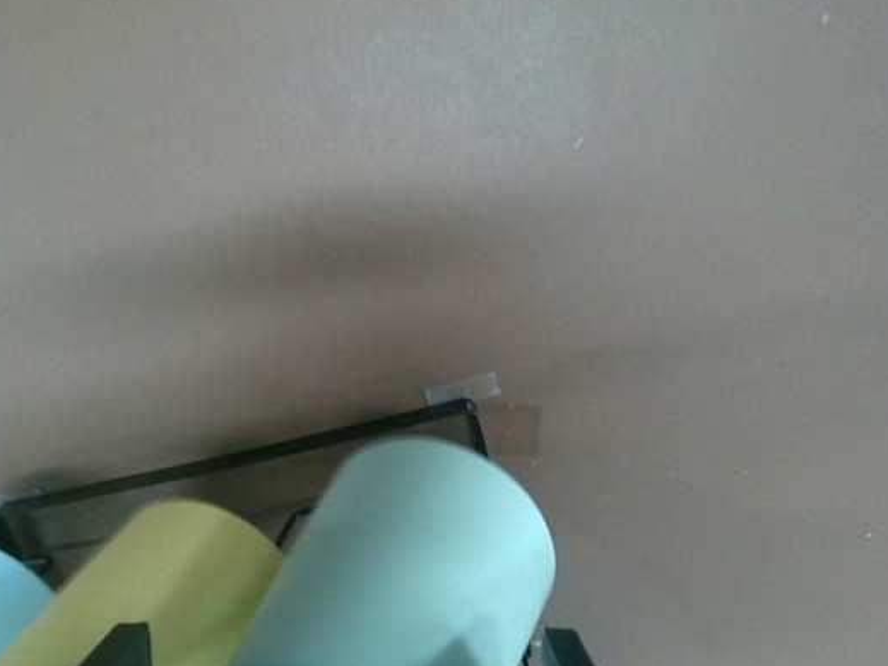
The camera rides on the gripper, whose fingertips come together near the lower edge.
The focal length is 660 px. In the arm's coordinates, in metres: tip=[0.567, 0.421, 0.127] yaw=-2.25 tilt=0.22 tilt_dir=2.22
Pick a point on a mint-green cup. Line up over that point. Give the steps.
Mint-green cup: pixel (392, 639)
Going straight down, the gripper lands at: (352, 642)
Error right in the image ≈ 0.010 m
Error up in the image ≈ 0.011 m
Image right, in the arm's axes = (cos(yaw), sin(yaw)) = (cos(-2.25), sin(-2.25)) = (-0.628, -0.778)
Image up, in the arm's axes = (-sin(yaw), cos(yaw)) = (0.778, -0.628)
Move = error right * image right + error up * image up = 0.010 * (-0.628, -0.778) + 0.011 * (0.778, -0.628) = (0.002, -0.015) m
New position = tip + move = (0.567, 0.421) + (0.002, -0.015) = (0.569, 0.406) m
Distance to move = sqrt(0.002^2 + (-0.015)^2) = 0.015 m
Lined up already (within 0.02 m)? 0.015 < 0.02, so yes
